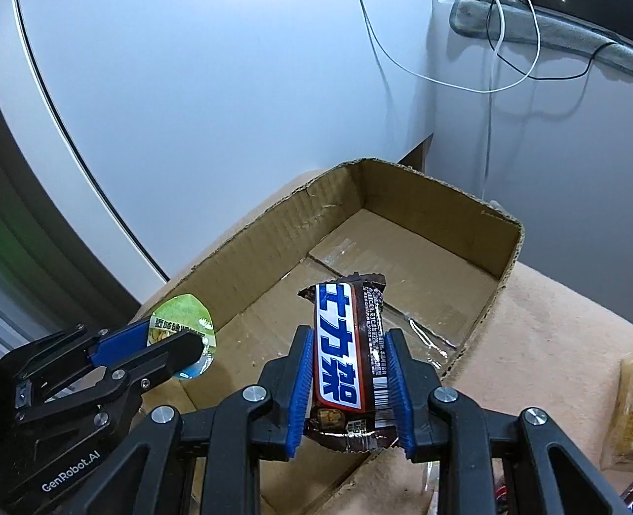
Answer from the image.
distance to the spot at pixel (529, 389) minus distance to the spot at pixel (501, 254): -4.0 centimeters.
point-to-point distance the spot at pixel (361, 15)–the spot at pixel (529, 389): 47.2 centimeters.
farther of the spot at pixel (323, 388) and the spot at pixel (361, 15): The spot at pixel (361, 15).
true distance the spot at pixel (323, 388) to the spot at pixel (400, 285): 15.1 centimeters.
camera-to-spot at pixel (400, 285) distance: 23.3 centimeters.
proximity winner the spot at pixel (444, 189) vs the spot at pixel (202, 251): The spot at pixel (444, 189).
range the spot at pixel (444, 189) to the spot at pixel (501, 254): 6.8 centimeters.
